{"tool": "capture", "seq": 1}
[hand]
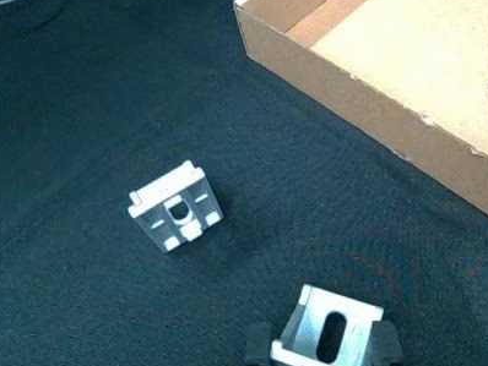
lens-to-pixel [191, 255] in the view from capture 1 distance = 0.236 metres
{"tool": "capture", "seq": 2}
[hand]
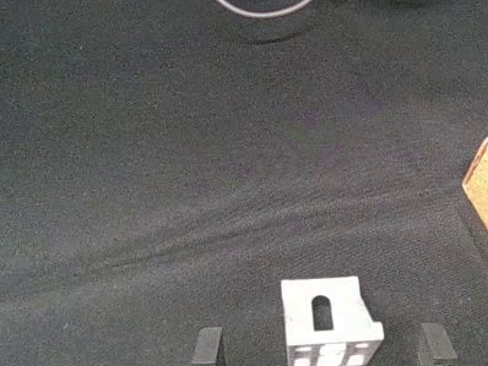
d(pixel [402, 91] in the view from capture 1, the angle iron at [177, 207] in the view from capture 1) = 0.139 metres
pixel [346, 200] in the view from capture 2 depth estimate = 0.252 metres
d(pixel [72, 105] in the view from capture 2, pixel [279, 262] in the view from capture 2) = 0.159 metres
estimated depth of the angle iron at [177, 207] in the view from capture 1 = 0.224 metres
